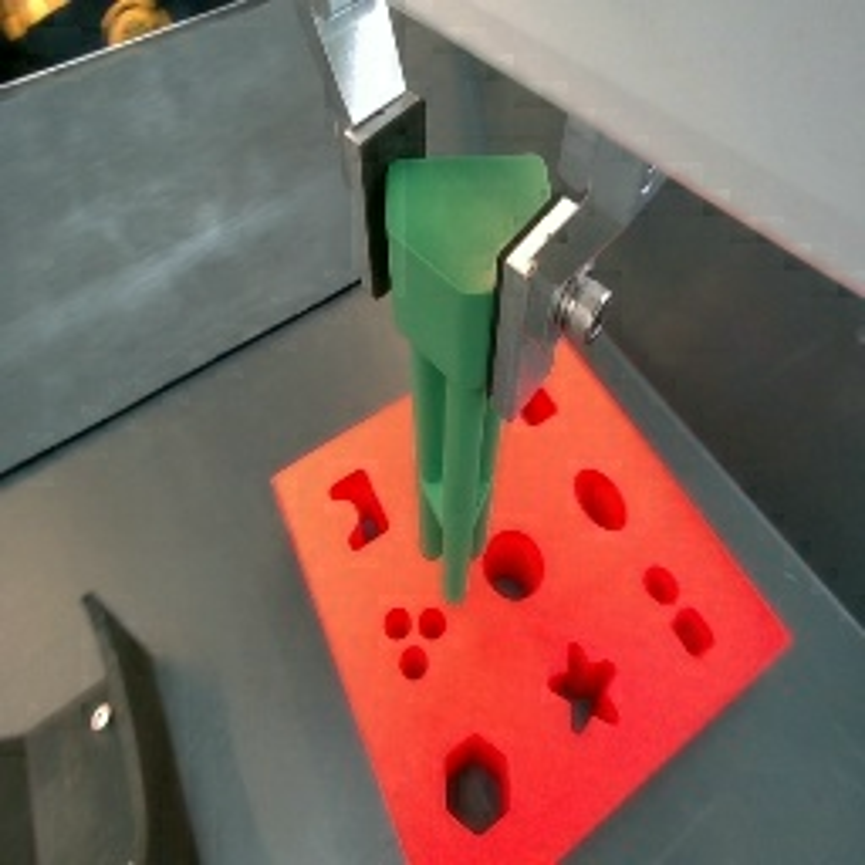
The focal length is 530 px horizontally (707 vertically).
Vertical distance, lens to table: 13.4 in.
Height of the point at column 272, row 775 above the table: 0.0 in.
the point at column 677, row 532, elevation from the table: 1.9 in.
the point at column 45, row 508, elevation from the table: 0.0 in.
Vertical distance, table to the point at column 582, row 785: 1.9 in.
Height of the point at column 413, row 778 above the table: 1.9 in.
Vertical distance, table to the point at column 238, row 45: 5.1 in.
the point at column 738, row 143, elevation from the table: 12.0 in.
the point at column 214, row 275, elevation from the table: 1.5 in.
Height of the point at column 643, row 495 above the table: 1.9 in.
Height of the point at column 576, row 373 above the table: 2.0 in.
